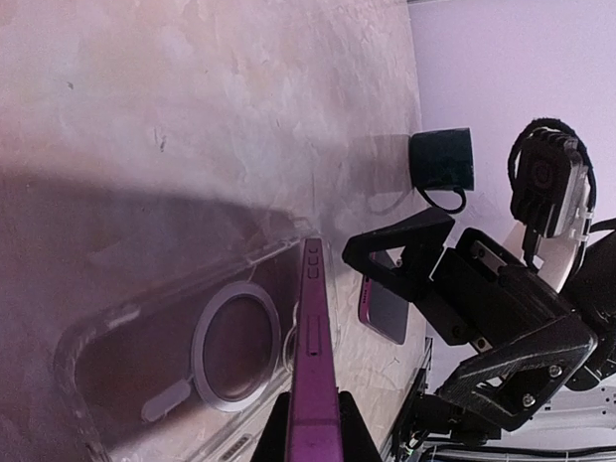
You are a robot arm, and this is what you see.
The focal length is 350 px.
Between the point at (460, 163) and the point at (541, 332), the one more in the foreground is the point at (541, 332).
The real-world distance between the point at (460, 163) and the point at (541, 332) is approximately 33.8 cm.
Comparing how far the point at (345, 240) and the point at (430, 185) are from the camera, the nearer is the point at (345, 240).
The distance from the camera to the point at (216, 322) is 12.7 cm.
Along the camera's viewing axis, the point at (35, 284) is 6.7 cm out.
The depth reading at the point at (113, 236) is 9.0 cm.
